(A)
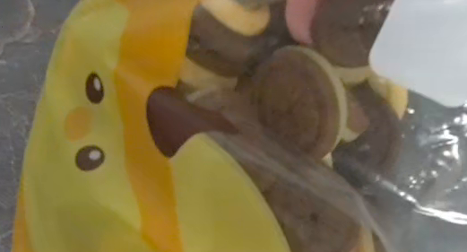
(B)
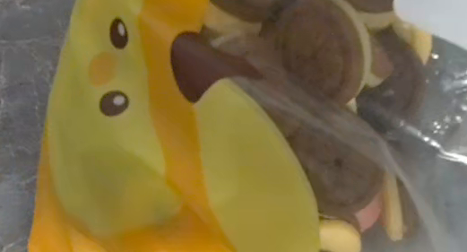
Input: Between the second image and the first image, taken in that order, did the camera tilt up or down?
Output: Up
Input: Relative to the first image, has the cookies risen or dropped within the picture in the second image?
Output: Risen
